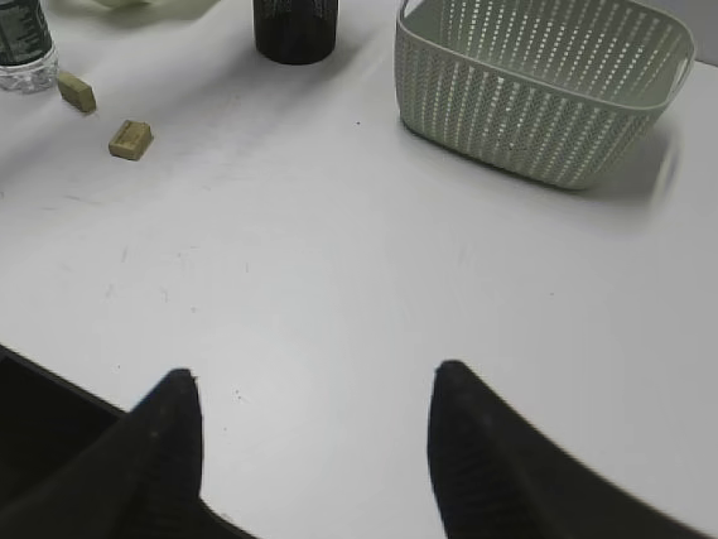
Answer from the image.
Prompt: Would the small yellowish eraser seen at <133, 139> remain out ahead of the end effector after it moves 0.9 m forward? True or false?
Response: false

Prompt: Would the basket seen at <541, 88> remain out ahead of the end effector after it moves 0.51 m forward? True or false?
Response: false

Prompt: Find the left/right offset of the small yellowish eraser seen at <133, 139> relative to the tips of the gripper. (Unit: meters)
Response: left by 0.137 m

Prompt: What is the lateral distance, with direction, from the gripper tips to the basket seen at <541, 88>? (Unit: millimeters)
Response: right by 156 mm

